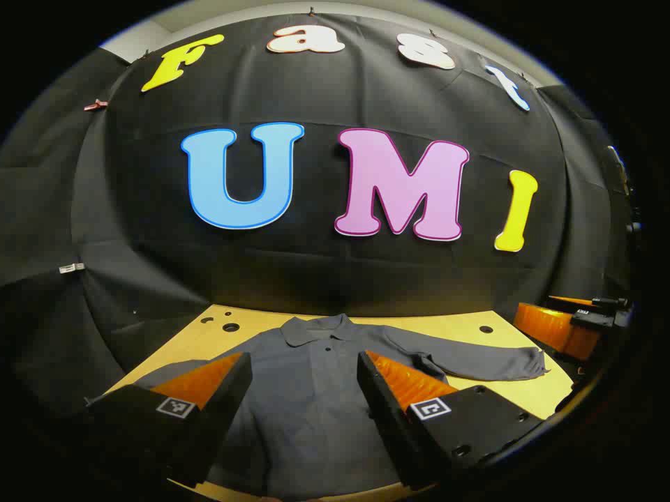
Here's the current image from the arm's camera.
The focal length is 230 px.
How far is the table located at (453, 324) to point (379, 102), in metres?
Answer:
~0.750m
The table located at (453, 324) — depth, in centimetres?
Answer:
The depth is 60.9cm.
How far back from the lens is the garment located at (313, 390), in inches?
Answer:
It's 14.6in away.
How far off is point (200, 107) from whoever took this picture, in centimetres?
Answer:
I'd say 41.8cm.
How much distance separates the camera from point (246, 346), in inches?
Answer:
Looks like 19.8in.
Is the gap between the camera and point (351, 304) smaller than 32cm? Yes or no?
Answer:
No
